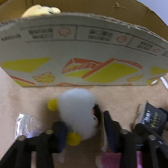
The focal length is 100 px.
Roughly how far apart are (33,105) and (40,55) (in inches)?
3.25

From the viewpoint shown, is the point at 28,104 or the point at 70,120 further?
the point at 28,104

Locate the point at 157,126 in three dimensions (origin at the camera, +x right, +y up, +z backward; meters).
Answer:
(0.123, -0.069, -0.115)

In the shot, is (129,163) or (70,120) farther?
(70,120)

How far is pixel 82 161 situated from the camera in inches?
3.98

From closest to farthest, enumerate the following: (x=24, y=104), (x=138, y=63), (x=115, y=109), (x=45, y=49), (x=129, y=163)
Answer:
1. (x=129, y=163)
2. (x=45, y=49)
3. (x=138, y=63)
4. (x=24, y=104)
5. (x=115, y=109)

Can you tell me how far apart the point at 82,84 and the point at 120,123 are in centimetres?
8.4

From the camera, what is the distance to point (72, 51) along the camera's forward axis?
0.069 metres

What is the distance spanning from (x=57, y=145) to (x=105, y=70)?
0.086 meters

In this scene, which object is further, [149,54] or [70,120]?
[70,120]

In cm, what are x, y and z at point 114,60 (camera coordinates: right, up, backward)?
(2.8, 2.2, -8.3)

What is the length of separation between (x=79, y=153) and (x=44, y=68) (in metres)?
0.115

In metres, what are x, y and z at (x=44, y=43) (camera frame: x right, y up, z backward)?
(-0.026, 0.027, -0.057)

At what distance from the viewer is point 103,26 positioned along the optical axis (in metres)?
0.048

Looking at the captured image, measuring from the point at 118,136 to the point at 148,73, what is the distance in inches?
3.84

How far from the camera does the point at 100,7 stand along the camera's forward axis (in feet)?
0.465

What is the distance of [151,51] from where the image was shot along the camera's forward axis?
6.8cm

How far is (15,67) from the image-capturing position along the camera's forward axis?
76 mm

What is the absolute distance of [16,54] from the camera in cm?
6.0

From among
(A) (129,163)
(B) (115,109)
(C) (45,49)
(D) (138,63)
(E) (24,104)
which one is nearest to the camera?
(A) (129,163)

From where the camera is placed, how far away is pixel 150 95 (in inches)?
6.44

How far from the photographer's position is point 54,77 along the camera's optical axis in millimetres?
107

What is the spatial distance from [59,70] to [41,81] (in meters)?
0.036
